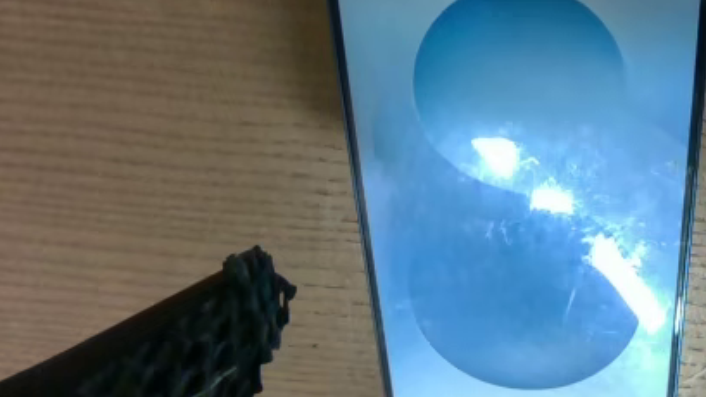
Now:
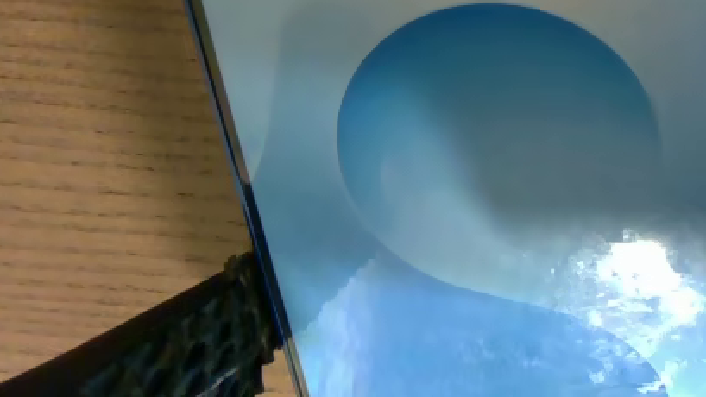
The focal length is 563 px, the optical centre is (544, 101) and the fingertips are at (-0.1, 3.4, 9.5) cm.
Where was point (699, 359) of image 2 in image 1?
[659, 243]
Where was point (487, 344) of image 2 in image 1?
[506, 230]
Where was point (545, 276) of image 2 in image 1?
[549, 176]
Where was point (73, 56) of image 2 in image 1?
[237, 24]
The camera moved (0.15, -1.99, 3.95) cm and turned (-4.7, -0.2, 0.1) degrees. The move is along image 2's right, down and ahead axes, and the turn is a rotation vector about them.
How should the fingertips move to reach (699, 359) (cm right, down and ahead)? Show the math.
Same point in image 1: (659, 243)
Lens distortion: small
Without the rotation = (659, 243) rotated by (4.7, 0.2, -0.1) degrees = (659, 195)
Parallax in y = 195 - 359 = -164 px
Pixels from centre = 195 - 101 = 94 px
Depth = (focal length * move down - pixels from centre * move ahead) / parallax = (563 * (-1.99) - 94 * 3.95) / (-164) = (-1120.37 - 371.3) / (-164) = -1491.67 / (-164) = 9.1 cm
Right of the camera = (x - centre x) * depth / focal length = (699 - 544) * 9.1 / 563 = 2.5 cm
Down from the camera = (y - centre y) * depth / focal length = (359 - 101) * 9.1 / 563 = 4.2 cm
Offset = (right, down, depth) - fingertips = (2.5, 4.2, 9.1) - (-0.1, 3.4, 9.5) = (2.6, 0.8, -0.4) cm
Between the fingers? maybe
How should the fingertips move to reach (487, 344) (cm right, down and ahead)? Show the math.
Same point in image 1: (506, 230)
Lens distortion: small
Without the rotation = (506, 230) rotated by (4.7, 0.2, -0.1) degrees = (509, 182)
Parallax in y = 182 - 344 = -162 px
Pixels from centre = 182 - 101 = 81 px
Depth = (focal length * move down - pixels from centre * move ahead) / parallax = (563 * (-1.99) - 81 * 3.95) / (-162) = (-1120.37 - 319.95) / (-162) = -1440.32 / (-162) = 8.9 cm
Right of the camera = (x - centre x) * depth / focal length = (487 - 544) * 8.9 / 563 = -0.9 cm
Down from the camera = (y - centre y) * depth / focal length = (344 - 101) * 8.9 / 563 = 3.8 cm
Offset = (right, down, depth) - fingertips = (-0.9, 3.8, 8.9) - (-0.1, 3.4, 9.5) = (-0.8, 0.4, -0.6) cm
Between the fingers? yes
